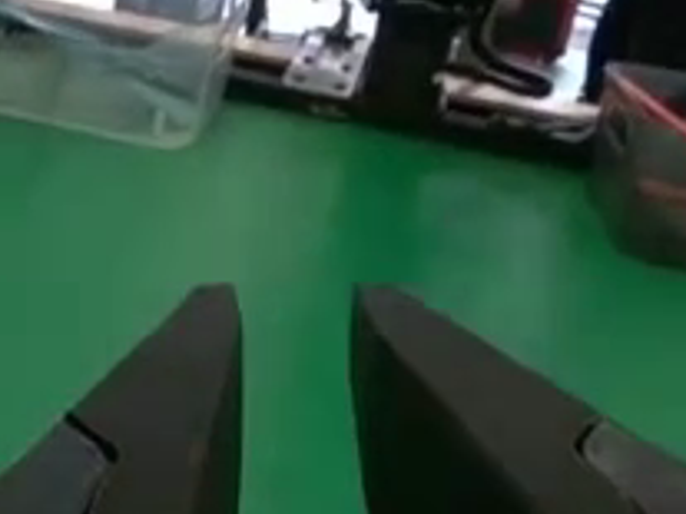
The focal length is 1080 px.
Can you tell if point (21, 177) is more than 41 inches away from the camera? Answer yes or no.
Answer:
No.
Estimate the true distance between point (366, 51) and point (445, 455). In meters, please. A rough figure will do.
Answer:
About 0.82 meters.
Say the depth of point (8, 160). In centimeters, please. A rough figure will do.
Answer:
About 60 centimeters.
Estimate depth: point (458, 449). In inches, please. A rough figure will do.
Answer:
About 3 inches.
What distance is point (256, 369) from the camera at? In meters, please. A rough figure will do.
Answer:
About 0.45 meters.
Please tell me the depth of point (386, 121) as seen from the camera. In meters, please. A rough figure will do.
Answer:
About 0.78 meters.
